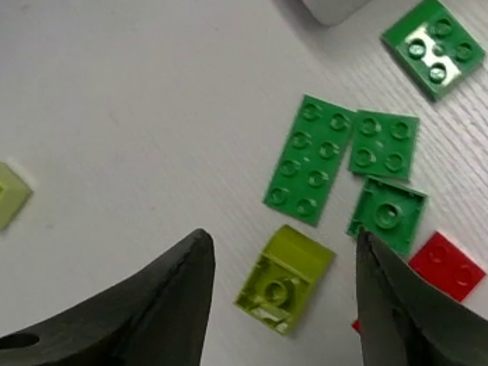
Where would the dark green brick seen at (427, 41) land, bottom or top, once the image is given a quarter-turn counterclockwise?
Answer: top
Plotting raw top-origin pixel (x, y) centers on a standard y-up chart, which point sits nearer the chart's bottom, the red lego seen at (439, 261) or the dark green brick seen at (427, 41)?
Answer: the dark green brick
